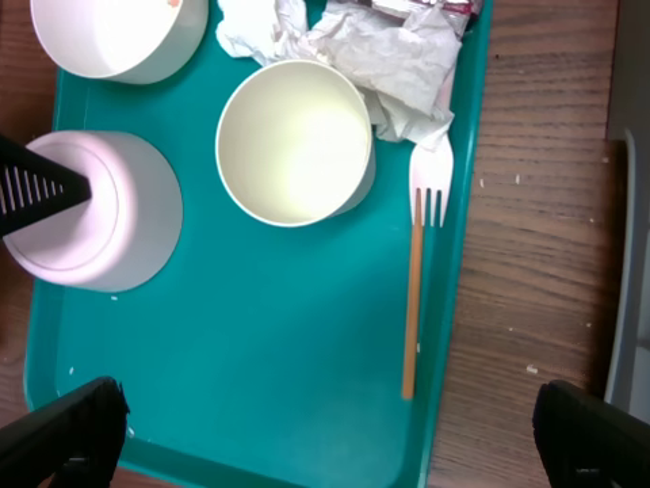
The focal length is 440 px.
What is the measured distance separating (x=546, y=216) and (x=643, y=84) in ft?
0.263

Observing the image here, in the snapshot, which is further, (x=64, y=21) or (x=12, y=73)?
(x=12, y=73)

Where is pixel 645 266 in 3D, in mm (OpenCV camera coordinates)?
(144, 10, 194)

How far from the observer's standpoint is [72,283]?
0.917ft

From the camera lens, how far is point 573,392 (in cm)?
8.3

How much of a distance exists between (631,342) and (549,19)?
0.186m

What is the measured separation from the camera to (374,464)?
278 mm

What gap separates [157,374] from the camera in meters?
0.319

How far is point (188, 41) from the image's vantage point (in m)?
0.294

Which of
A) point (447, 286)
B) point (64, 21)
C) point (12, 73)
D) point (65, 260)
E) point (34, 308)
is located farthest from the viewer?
point (12, 73)

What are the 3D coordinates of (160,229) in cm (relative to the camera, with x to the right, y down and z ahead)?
(-11.0, -1.0, 29.6)

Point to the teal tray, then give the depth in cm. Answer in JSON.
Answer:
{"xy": [251, 354], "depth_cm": 29.9}

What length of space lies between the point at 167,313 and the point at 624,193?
0.302 metres

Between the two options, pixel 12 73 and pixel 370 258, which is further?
pixel 12 73

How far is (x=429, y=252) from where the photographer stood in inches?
10.60

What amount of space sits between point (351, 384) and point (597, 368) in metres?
0.144

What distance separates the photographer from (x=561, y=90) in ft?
0.828

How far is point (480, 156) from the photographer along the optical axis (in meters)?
0.265
